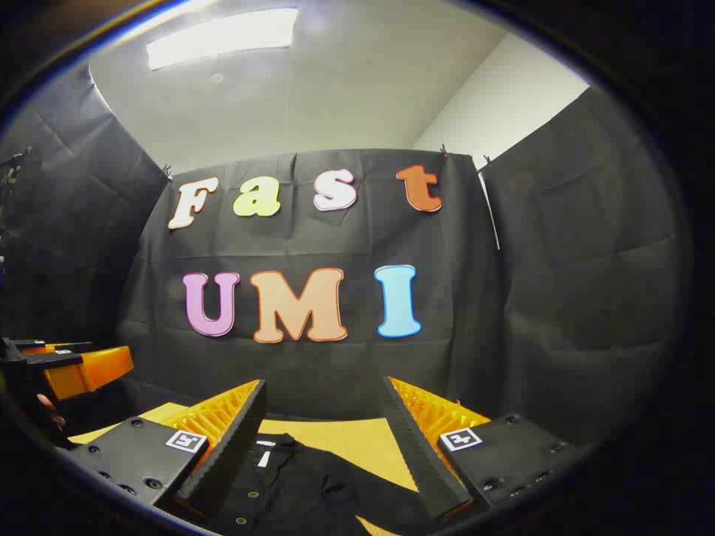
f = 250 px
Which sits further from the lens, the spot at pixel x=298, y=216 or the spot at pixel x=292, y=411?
The spot at pixel x=298, y=216.

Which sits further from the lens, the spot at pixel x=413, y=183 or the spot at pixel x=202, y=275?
The spot at pixel x=413, y=183.

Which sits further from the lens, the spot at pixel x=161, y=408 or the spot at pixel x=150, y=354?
The spot at pixel x=150, y=354.

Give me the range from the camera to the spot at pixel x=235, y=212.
102.4 centimeters.

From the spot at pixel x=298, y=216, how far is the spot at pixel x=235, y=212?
31.0 centimeters.

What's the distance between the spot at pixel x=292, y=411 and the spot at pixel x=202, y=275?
74.9 centimeters.

